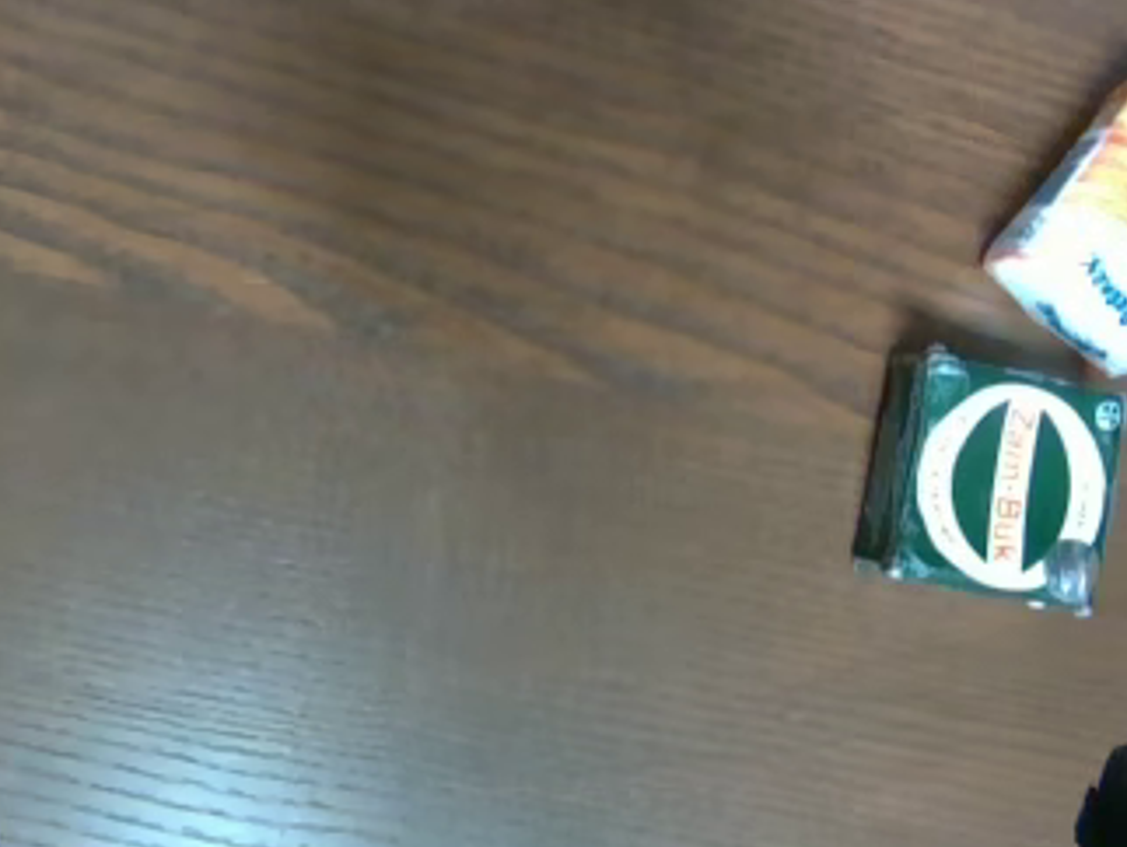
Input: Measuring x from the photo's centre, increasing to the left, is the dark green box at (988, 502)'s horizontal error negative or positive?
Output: negative
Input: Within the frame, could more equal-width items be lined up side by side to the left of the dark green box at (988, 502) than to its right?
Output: yes
